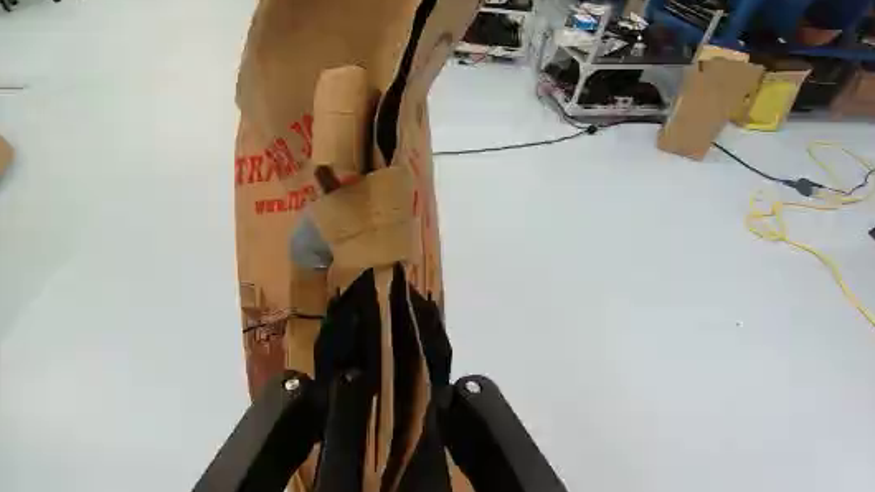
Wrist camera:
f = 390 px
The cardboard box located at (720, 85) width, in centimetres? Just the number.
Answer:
25
